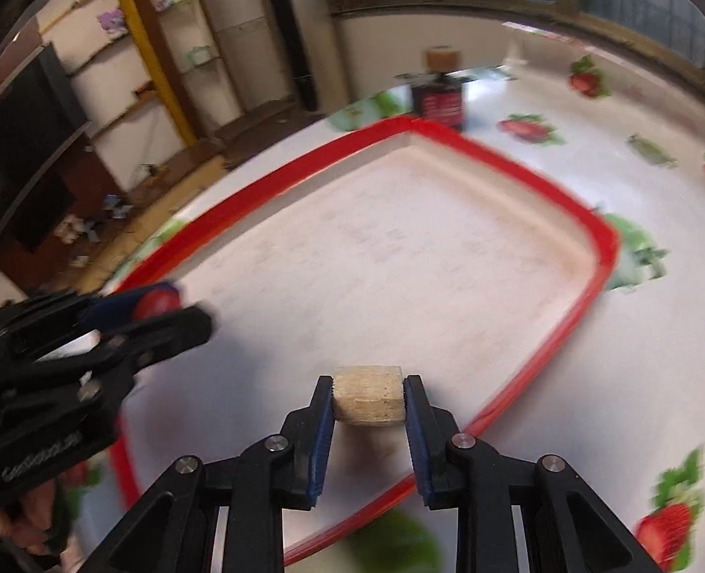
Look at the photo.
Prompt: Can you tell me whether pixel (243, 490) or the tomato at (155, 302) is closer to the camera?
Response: pixel (243, 490)

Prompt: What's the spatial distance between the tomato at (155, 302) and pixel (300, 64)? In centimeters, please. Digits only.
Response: 182.7

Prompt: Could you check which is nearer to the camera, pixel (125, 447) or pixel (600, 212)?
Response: pixel (125, 447)

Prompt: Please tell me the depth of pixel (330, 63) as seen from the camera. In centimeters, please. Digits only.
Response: 148.5

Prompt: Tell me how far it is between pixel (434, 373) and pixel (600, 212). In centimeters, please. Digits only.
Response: 18.4

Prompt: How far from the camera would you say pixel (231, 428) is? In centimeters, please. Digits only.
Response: 13.2

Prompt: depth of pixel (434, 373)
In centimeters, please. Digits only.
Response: 13.0

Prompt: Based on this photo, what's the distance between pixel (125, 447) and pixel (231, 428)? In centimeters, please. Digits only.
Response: 8.8

